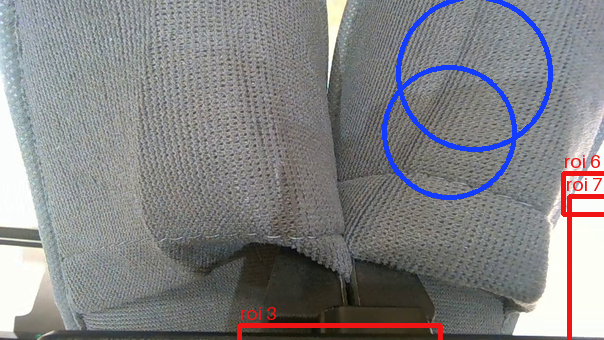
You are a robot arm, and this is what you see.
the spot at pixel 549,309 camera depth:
22.5 in
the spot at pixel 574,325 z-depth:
22.5 in
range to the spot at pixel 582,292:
22.5 in
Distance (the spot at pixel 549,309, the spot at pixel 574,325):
2.2 in
